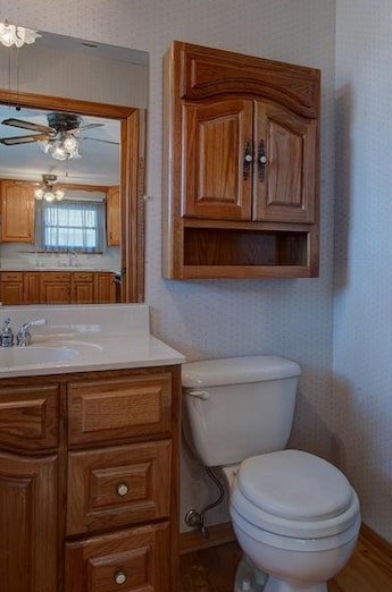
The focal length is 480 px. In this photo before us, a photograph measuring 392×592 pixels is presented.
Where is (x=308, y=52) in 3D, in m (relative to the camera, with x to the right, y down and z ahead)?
(0.50, -1.09, 2.05)

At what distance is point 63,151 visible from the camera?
1.80 meters

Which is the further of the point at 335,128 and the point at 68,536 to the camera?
the point at 335,128

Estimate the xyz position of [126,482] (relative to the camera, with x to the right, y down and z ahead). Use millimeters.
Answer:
(-192, 532, 1458)

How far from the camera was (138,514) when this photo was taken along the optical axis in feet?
4.85

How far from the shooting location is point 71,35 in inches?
69.1

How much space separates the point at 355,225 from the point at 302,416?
34.7 inches

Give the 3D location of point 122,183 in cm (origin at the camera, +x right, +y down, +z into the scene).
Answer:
(-28, -44, 186)

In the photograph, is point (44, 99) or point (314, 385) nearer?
point (44, 99)

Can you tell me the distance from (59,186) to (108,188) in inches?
6.8

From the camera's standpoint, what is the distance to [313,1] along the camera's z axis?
2.03 meters

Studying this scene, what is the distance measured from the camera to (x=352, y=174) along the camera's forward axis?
2.01 meters

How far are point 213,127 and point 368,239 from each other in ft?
2.58

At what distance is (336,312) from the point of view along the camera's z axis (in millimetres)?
2165

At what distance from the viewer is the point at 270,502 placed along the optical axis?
4.66 feet

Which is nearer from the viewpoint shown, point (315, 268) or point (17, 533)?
point (17, 533)

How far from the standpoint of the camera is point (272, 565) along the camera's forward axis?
1426mm

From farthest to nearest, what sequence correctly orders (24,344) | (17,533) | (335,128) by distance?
(335,128) → (24,344) → (17,533)

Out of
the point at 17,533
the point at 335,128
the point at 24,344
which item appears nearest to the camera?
the point at 17,533

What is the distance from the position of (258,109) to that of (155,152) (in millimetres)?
431

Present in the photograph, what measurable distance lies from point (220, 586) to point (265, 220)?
1338 mm

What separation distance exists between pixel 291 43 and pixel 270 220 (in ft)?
2.79

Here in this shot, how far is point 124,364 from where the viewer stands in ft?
4.60
